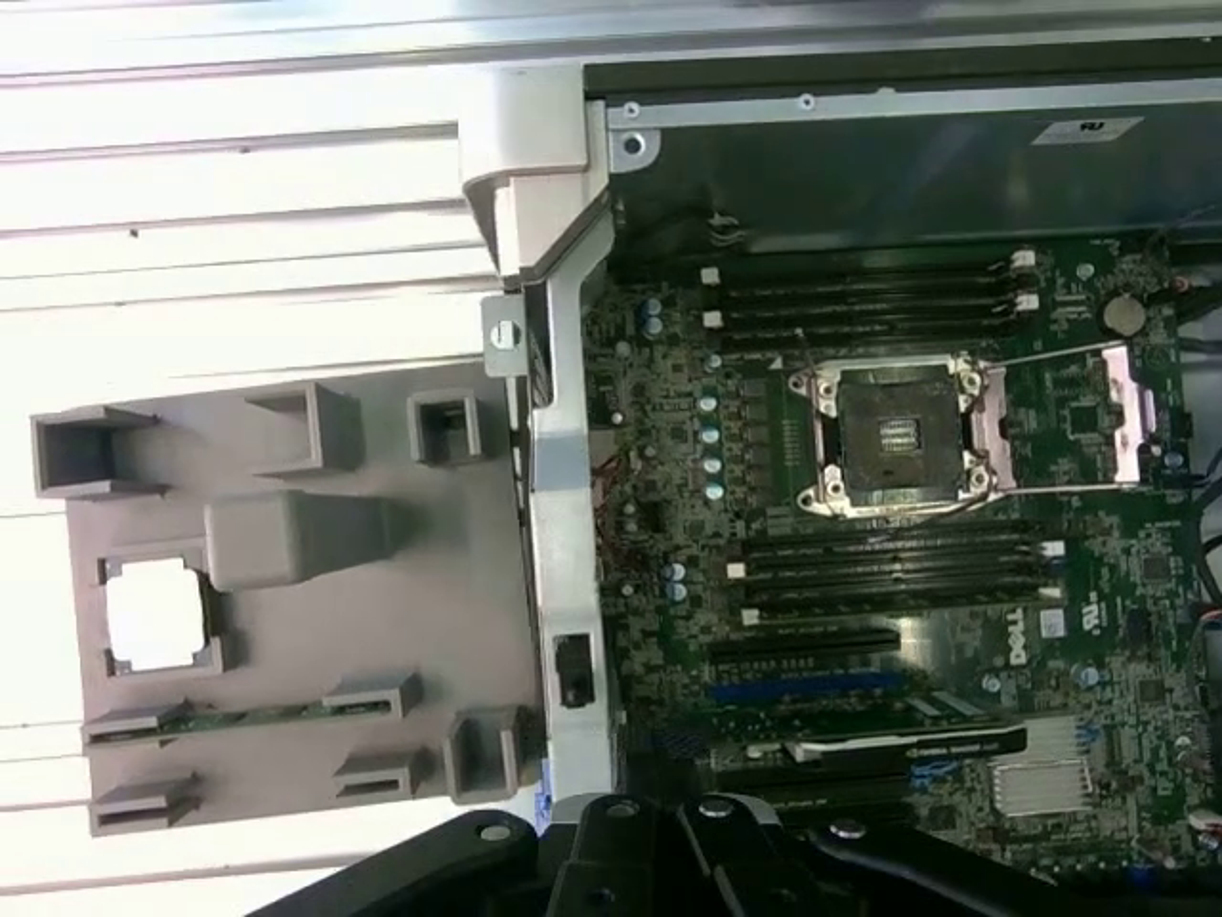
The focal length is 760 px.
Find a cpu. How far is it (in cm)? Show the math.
Position in the image: (155, 618)
Edge pixels: (149, 560), (160, 666)
Apparent size = sqrt((160 - 149)^2 + (666 - 560)^2) = 107 px
Physical size: about 5.0 cm
Depth = focal length * physical size / apparent size = 760 * 5.0 / 107 = 35.5 cm
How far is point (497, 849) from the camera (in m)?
0.099
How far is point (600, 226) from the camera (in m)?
0.226
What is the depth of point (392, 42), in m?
0.383
